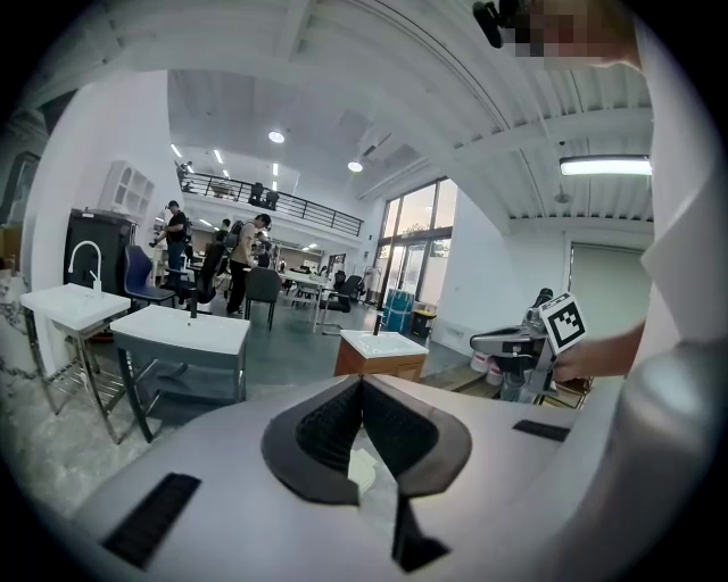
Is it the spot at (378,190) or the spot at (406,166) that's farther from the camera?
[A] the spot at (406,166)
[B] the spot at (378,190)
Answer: B
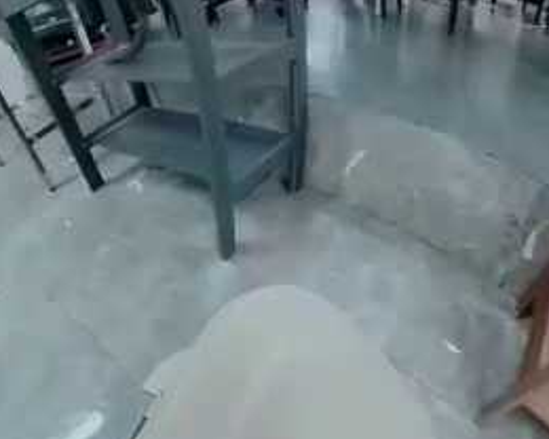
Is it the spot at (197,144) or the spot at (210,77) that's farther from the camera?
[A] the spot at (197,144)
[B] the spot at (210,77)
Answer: A
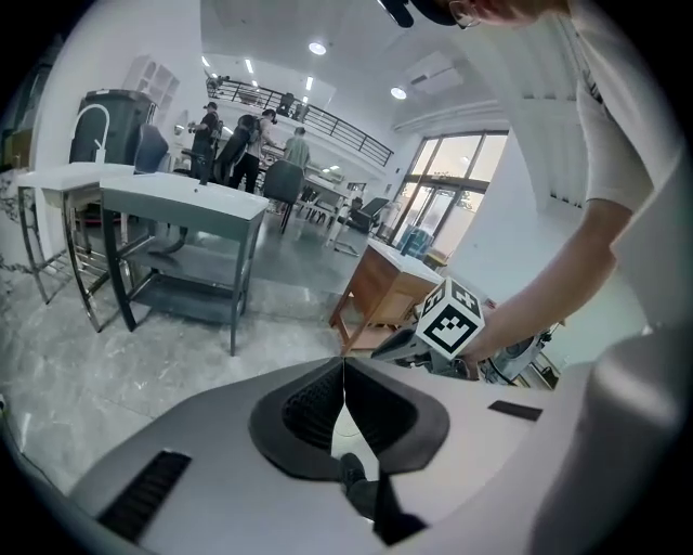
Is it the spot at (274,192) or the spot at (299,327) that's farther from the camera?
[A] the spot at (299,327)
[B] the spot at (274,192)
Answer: B
